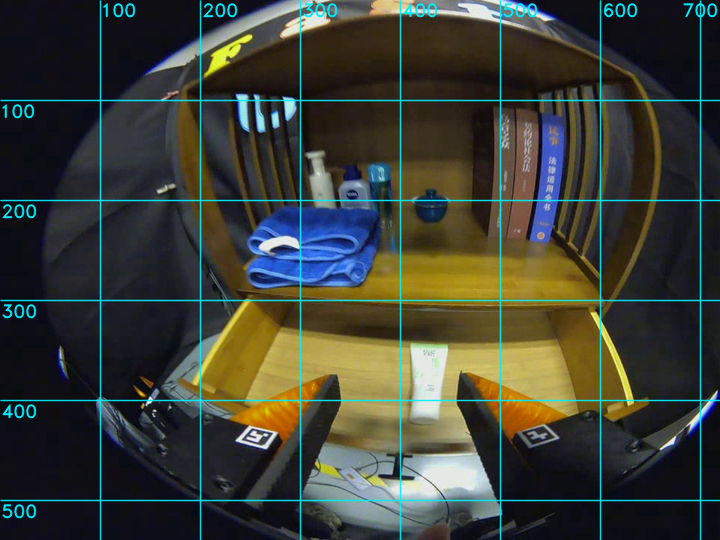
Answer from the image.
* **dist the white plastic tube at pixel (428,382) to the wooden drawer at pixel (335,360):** 6 inches
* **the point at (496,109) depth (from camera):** 9 inches
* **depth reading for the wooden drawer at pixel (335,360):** 14 inches
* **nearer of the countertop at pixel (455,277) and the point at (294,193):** the countertop at pixel (455,277)
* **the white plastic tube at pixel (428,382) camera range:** 11 inches
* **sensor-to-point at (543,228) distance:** 13 inches
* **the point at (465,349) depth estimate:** 13 inches
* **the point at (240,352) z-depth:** 12 inches
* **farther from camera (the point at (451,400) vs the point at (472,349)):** the point at (472,349)
